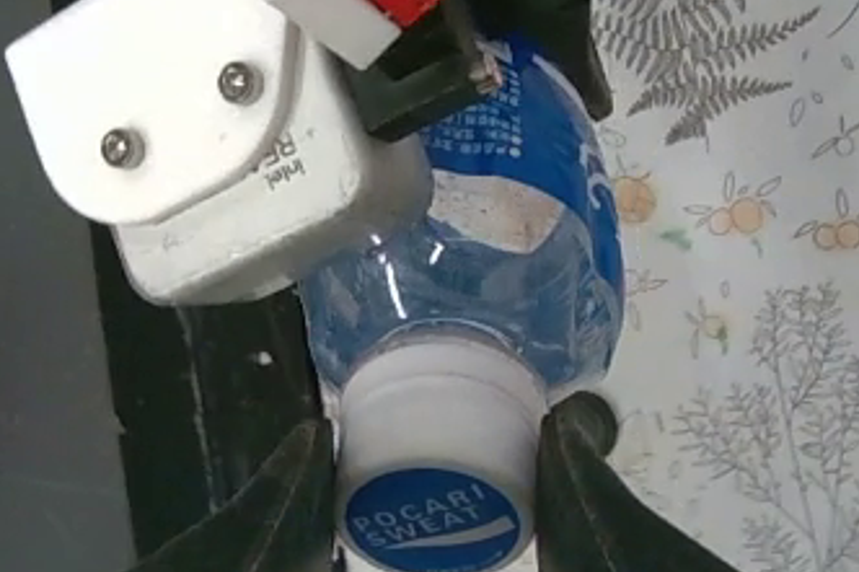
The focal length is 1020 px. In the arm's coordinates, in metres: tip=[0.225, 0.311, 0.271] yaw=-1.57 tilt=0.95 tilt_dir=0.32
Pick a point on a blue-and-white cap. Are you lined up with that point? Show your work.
Blue-and-white cap: pixel (433, 487)
Where the gripper would land, going straight down: (441, 442)
Gap right in the image ≈ 0.004 m
Gap up in the image ≈ -0.005 m
Image right, in the arm's axes = (cos(yaw), sin(yaw)) = (cos(-1.57), sin(-1.57)) = (0.001, -1.000)
Image up, in the arm's axes = (-sin(yaw), cos(yaw)) = (1.000, 0.001)
Move = gap right × image right + gap up × image up = 0.004 × (0.001, -1.000) + (-0.005) × (1.000, 0.001) = (-0.005, -0.004) m
New position = tip + move = (0.225, 0.311) + (-0.005, -0.004) = (0.220, 0.307) m
Length of the move = √((-0.005)² + (-0.004)²) = 0.006 m
Lined up (within 0.02 m)? 0.006 < 0.02, so yes
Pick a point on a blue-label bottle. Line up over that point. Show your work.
Blue-label bottle: pixel (490, 236)
Where the gripper would land, going straight down: (441, 442)
Gap right in the image ≈ 0.004 m
Gap up in the image ≈ 0.030 m
Image right, in the arm's axes = (cos(yaw), sin(yaw)) = (cos(-1.57), sin(-1.57)) = (0.001, -1.000)
Image up, in the arm's axes = (-sin(yaw), cos(yaw)) = (1.000, 0.001)
Move = gap right × image right + gap up × image up = 0.004 × (0.001, -1.000) + 0.030 × (1.000, 0.001) = (0.030, -0.004) m
New position = tip + move = (0.225, 0.311) + (0.030, -0.004) = (0.255, 0.307) m
Length of the move = √(0.030² + (-0.004)²) = 0.030 m
Lined up before moving (within 0.02 m)? 0.030 ≥ 0.02, so no
